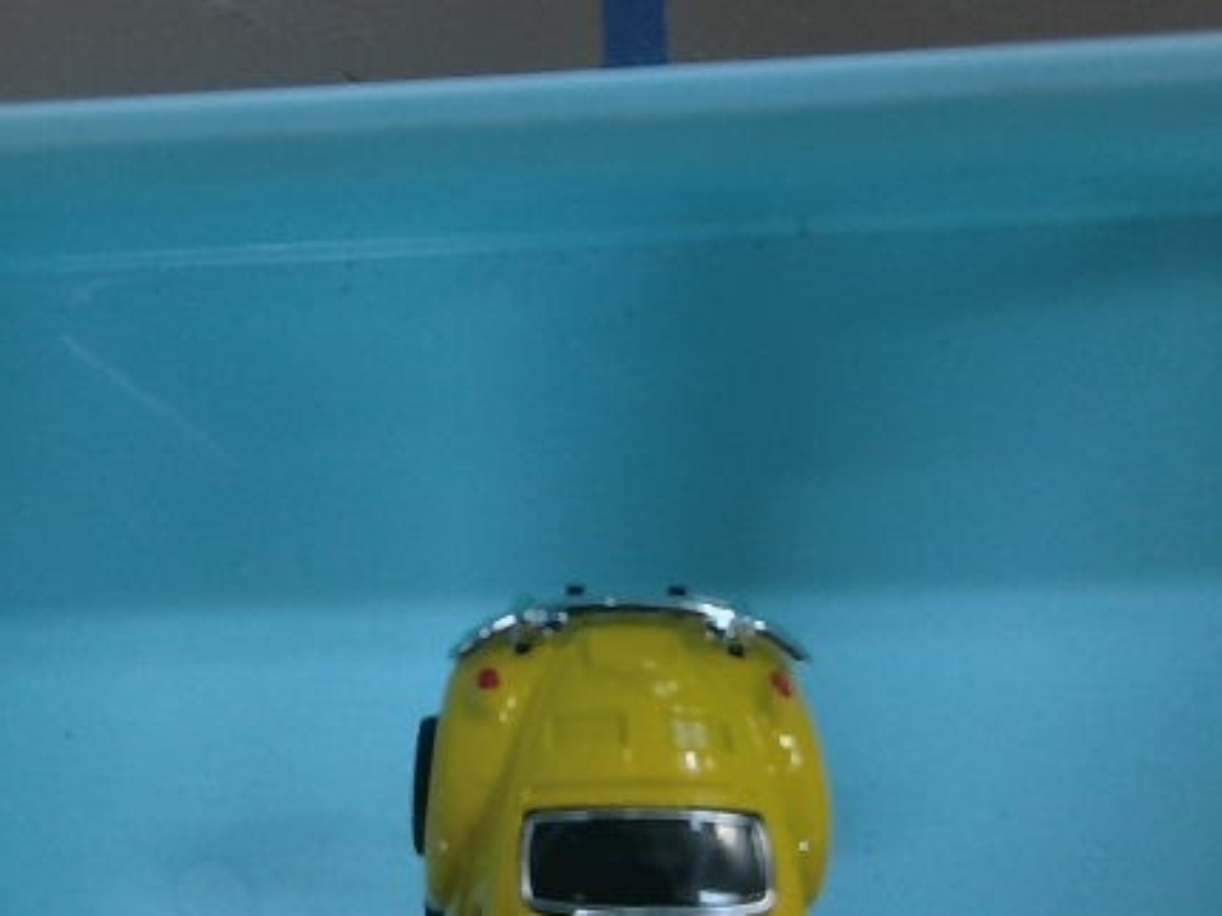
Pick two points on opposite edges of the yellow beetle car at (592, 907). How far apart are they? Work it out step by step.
True span ≈ 4.2 cm
Endpoints: (432, 907), (806, 907)
Span in pixels = 806 - 432 = 374 px
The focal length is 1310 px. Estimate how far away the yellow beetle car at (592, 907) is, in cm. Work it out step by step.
Depth = focal length × true span / span in pixels = 1310 × 4.2 / 374 = 14.7 cm
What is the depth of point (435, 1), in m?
0.210
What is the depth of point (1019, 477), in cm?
21.5
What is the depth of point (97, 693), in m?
0.233
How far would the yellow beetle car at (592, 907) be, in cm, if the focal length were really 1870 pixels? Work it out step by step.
Depth = focal length × true span / span in pixels = 1870 × 4.2 / 374 = 21.0 cm
